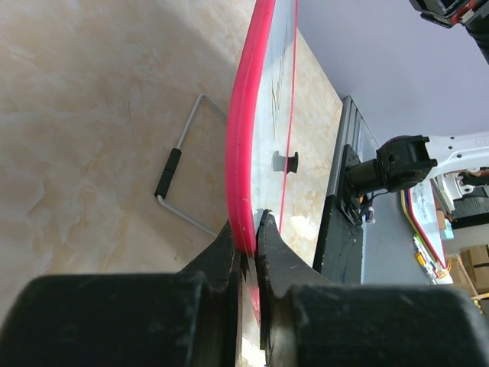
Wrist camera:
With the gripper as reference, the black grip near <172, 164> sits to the left.
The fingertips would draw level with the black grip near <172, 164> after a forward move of 0.110 metres.
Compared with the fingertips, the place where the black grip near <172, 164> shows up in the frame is higher.
